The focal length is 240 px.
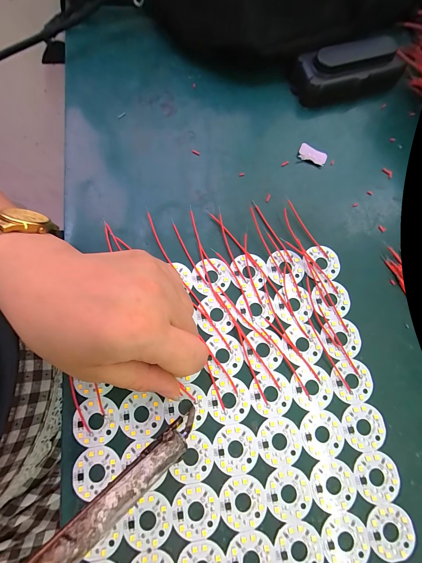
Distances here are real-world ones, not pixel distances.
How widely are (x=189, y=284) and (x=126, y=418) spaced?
4.12 inches

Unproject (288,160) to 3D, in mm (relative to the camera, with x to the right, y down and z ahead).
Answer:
(72, -113, 228)

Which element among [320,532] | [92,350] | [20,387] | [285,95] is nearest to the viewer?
[92,350]

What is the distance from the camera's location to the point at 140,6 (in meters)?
0.274

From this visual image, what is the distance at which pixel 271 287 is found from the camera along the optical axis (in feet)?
0.647

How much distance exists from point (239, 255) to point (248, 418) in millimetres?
122

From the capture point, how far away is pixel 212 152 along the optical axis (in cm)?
22.5

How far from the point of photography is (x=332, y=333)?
0.190 metres

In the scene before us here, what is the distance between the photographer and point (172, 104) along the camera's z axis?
24.2cm

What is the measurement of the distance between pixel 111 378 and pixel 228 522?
121 mm

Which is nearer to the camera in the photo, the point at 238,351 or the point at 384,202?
the point at 238,351

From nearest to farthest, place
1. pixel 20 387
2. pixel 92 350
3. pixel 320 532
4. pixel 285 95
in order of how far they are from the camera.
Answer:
pixel 92 350
pixel 320 532
pixel 20 387
pixel 285 95

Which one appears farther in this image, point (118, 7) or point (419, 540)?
point (118, 7)

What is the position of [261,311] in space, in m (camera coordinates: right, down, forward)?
(0.040, 0.023, 0.192)

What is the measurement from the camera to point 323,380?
181mm

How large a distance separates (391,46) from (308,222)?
0.193 m

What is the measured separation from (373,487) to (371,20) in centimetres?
39.0

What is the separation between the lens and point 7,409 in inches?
8.25

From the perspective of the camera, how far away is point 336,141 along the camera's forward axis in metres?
0.236

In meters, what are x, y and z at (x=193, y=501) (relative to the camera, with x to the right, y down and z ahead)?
(-0.011, 0.143, 0.159)

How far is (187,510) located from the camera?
0.516ft

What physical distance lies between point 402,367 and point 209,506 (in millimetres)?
170

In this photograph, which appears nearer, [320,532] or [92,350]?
[92,350]
